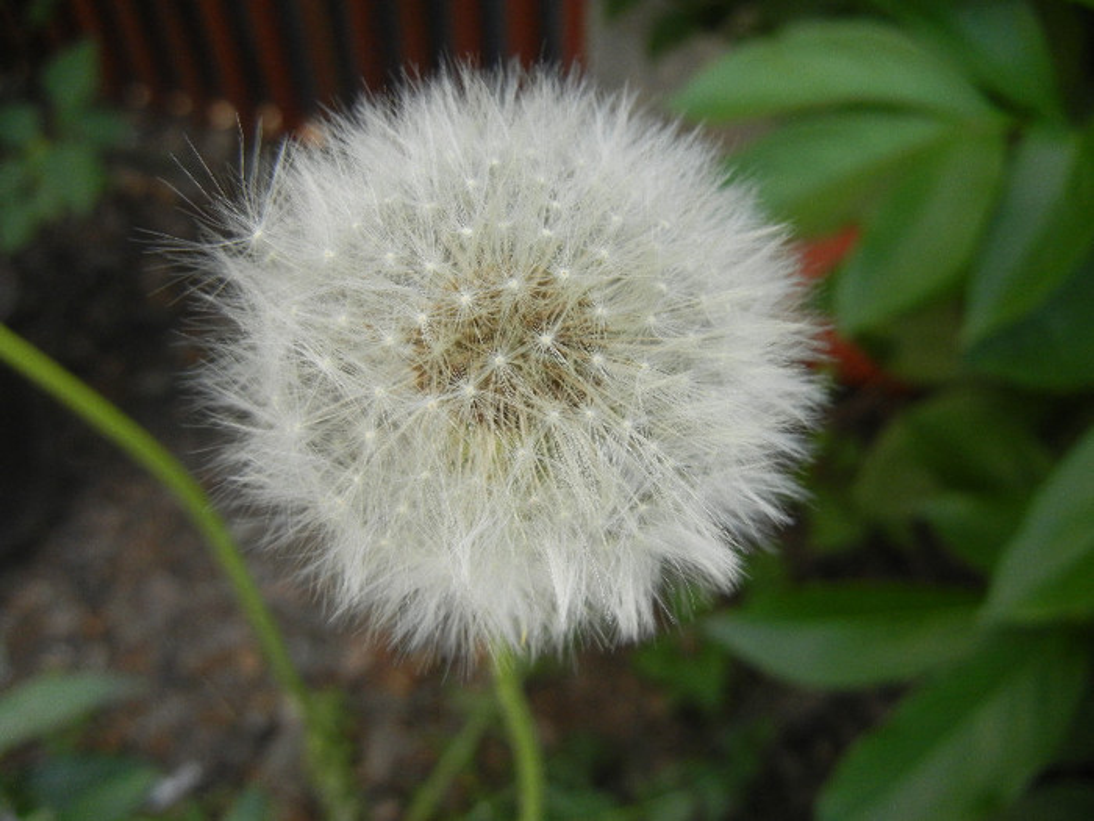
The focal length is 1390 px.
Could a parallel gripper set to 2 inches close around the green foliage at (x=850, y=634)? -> Yes.
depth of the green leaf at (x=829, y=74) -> Approx. 11.8 inches.
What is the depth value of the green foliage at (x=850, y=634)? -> Approx. 13.9 inches.
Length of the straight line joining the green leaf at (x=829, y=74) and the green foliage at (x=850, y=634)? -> Approx. 5.5 inches.
